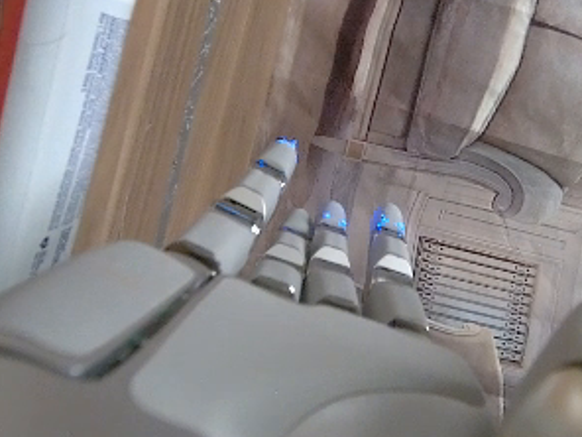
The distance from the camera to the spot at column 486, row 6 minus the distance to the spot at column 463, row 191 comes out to -8.7 cm.
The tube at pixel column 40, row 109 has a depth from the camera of 16.9 cm.
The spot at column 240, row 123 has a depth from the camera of 52.0 cm.
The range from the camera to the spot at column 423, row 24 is 54.0 cm.
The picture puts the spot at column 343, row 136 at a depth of 57.4 cm.
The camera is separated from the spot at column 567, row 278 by 59.9 cm.
